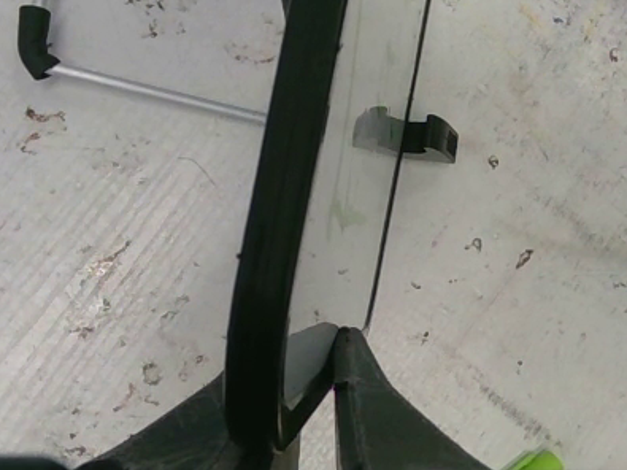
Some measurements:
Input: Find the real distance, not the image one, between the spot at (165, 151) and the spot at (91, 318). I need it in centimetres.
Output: 7 cm.
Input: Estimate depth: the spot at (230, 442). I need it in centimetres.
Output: 8 cm.
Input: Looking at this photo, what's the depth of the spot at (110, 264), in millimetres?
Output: 272 mm.
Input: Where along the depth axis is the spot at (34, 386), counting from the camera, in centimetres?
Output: 27 cm.
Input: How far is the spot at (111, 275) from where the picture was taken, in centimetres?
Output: 27 cm.
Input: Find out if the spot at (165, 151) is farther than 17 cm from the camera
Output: Yes.
